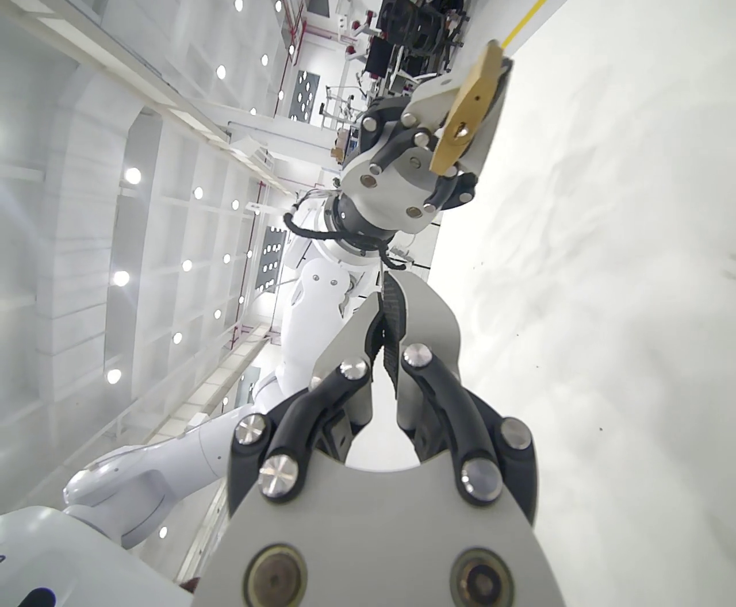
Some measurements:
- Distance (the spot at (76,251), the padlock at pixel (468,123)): 159.7 inches
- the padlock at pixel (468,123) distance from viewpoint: 4.7 inches
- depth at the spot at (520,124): 14.7 inches
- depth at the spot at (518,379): 11.0 inches
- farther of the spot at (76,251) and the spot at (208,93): the spot at (208,93)
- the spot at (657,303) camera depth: 6.5 inches
